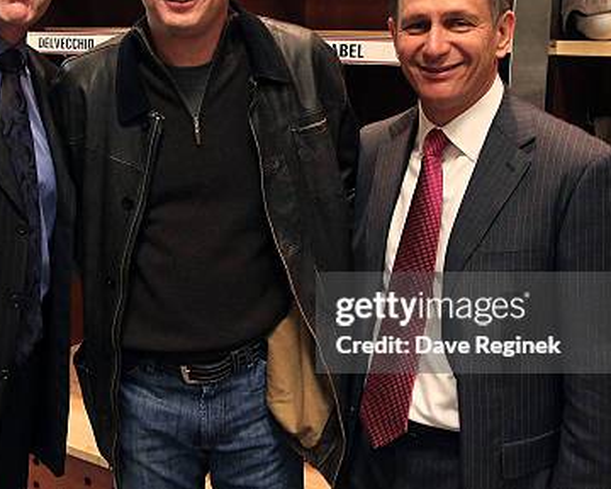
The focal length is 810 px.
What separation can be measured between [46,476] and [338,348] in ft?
4.74

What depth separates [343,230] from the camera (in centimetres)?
161

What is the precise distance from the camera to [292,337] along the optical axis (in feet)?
5.22

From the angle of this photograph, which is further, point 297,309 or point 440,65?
point 297,309

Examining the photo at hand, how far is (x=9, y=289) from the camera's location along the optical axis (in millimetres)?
1373

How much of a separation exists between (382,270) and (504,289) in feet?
0.76

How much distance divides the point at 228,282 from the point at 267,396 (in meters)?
0.24

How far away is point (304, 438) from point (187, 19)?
820mm

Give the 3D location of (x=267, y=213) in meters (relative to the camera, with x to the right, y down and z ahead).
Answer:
(-0.07, -0.06, 1.51)

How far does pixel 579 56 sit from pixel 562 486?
0.96 m

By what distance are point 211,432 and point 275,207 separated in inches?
17.5

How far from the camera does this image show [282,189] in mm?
1533

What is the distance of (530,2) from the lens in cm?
170

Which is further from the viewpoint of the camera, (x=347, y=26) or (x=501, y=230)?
(x=347, y=26)

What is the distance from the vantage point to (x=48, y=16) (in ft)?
9.26

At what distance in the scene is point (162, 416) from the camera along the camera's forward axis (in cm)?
156

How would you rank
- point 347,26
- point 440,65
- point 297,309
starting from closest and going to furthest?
point 440,65, point 297,309, point 347,26

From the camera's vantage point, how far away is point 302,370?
5.23 feet

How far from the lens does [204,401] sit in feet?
5.08

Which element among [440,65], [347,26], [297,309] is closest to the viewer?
[440,65]

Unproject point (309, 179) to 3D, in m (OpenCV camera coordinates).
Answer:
(0.01, -0.13, 1.57)

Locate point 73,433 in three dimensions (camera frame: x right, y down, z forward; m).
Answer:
(-0.68, 0.55, 2.37)
